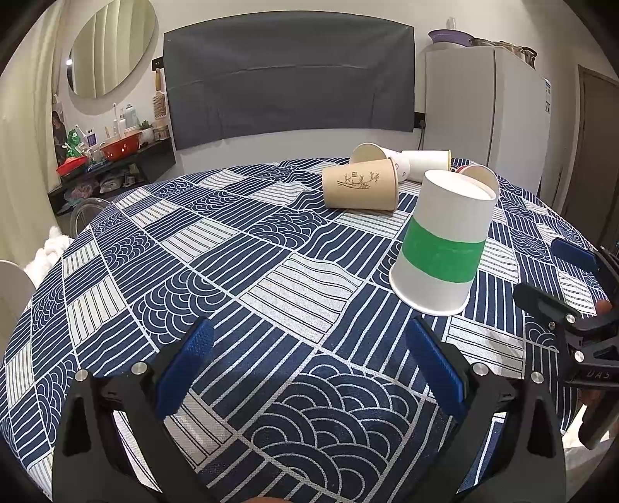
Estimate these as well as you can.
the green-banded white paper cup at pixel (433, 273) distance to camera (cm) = 14.2
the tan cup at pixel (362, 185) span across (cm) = 5.5
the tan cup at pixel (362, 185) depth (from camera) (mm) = 253
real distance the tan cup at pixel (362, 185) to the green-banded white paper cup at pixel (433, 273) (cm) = 14.3
